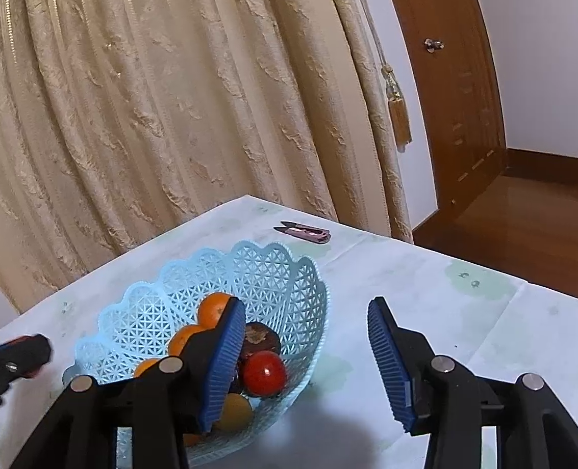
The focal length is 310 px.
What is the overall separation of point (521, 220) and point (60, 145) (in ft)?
6.503

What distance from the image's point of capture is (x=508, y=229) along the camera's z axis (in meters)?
1.360

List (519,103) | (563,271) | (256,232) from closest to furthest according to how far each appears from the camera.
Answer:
(256,232) → (563,271) → (519,103)

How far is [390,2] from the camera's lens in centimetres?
100.9

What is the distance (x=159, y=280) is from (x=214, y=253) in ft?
0.204

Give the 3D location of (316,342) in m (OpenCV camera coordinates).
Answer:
(0.014, 0.058, 0.162)

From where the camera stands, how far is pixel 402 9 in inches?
41.40

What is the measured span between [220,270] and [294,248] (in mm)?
102

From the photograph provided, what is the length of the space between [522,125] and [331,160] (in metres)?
1.728

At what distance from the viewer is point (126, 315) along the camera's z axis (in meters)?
0.258

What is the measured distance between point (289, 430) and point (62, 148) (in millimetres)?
751

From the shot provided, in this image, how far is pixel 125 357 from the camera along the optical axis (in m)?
0.234

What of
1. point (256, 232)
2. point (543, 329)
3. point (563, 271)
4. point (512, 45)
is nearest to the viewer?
point (543, 329)

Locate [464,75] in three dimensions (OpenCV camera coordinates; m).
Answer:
(0.968, -0.885, 1.383)

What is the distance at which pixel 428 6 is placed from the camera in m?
1.132

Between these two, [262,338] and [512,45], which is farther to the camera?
[512,45]

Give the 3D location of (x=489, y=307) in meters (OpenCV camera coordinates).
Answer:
(0.143, 0.053, 0.187)

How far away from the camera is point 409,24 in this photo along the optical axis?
1092 millimetres

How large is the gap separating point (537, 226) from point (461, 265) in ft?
5.143

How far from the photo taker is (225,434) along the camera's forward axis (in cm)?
15.3

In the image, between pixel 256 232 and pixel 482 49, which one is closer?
pixel 256 232

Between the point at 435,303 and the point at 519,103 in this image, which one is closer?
the point at 435,303

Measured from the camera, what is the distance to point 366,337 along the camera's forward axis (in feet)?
0.694
